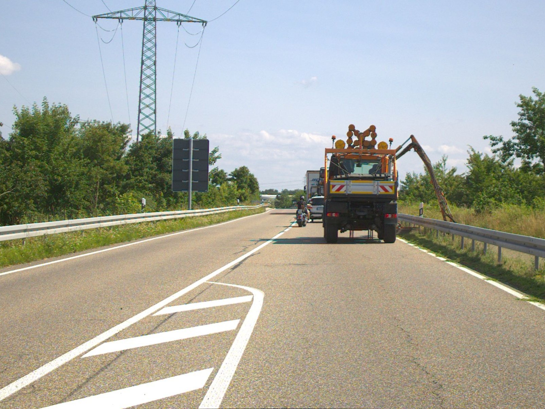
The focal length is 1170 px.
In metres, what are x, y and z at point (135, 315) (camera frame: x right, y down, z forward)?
(-1.69, 1.36, 14.37)

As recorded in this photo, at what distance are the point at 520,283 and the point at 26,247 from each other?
36.2 ft

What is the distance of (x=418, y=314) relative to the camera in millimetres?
14620

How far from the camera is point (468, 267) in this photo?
24.3m

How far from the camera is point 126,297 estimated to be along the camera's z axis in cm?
1684

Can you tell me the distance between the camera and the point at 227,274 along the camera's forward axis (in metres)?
21.7

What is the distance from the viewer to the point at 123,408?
859 centimetres

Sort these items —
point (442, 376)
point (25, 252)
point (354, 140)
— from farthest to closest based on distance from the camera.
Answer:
1. point (354, 140)
2. point (25, 252)
3. point (442, 376)

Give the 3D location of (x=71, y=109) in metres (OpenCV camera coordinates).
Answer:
(-10.05, -4.70, 58.41)

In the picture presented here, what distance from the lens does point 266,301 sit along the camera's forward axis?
16.4 meters

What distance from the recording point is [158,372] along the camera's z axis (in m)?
9.81

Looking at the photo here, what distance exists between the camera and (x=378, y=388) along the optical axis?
9.16 meters

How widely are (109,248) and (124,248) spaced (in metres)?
0.61

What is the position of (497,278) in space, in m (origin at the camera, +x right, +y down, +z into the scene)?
(4.02, 1.32, 20.90)

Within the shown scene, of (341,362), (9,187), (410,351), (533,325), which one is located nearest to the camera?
(341,362)

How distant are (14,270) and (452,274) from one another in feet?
27.2

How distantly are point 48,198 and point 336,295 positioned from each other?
40.0 meters

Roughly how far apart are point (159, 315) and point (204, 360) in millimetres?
3877

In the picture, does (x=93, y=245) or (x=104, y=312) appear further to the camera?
(x=93, y=245)

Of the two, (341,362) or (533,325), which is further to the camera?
(533,325)

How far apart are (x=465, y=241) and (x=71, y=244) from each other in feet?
36.6

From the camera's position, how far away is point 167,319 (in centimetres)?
1394

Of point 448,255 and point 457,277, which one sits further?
point 448,255
